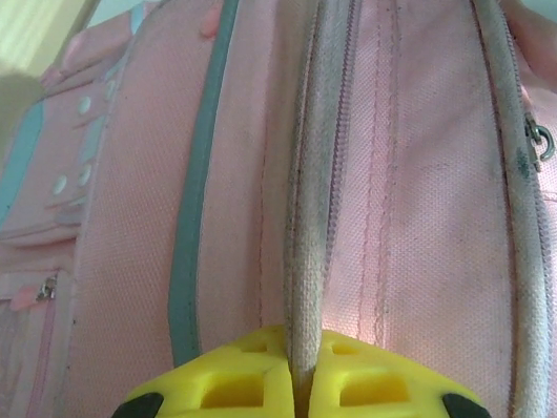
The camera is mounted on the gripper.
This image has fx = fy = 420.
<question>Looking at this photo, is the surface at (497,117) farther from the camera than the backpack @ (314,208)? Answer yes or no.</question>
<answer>yes</answer>
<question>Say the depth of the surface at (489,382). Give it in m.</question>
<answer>0.093 m or so.</answer>
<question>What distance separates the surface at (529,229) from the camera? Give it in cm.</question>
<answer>Around 9.6 cm.</answer>
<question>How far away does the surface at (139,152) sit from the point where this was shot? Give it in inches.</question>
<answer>Estimated at 6.2 in.</answer>
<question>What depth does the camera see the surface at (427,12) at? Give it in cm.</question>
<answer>Roughly 12.5 cm from the viewpoint.</answer>
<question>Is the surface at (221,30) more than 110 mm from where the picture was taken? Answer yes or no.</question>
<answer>yes</answer>
